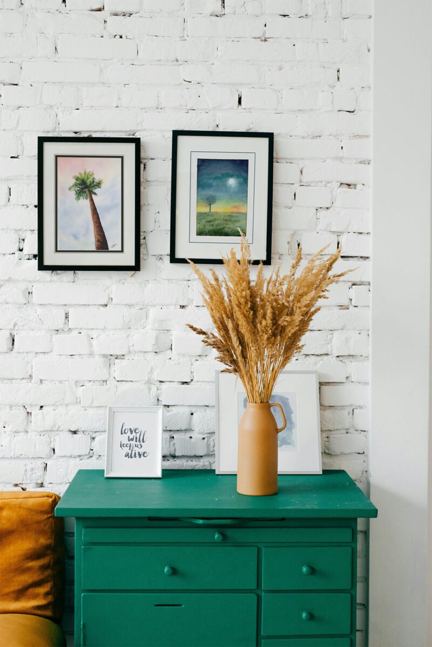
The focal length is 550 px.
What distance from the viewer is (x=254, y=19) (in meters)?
1.84

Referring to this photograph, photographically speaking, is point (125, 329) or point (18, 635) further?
point (125, 329)

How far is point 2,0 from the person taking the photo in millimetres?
1826

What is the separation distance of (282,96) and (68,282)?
0.96 metres

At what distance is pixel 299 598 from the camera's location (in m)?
1.47

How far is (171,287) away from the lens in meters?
1.85

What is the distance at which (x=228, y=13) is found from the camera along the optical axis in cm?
184

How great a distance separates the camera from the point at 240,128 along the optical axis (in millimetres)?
1846

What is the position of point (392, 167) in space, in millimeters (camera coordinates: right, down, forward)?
(589, -523, 1826)

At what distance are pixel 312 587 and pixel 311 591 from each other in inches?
0.5

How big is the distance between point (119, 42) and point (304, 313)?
112 cm

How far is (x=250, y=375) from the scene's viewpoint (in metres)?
1.56

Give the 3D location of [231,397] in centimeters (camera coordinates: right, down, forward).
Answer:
(5, 24, 180)

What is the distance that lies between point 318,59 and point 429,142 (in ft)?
1.53

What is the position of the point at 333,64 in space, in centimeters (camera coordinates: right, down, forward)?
(40, -88, 185)

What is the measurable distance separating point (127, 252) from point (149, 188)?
0.23 m

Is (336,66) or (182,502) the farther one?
(336,66)

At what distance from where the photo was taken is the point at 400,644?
1790 millimetres

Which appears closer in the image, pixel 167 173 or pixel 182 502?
pixel 182 502

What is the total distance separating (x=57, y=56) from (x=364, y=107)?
3.43 ft

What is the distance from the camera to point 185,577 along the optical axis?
1.46m
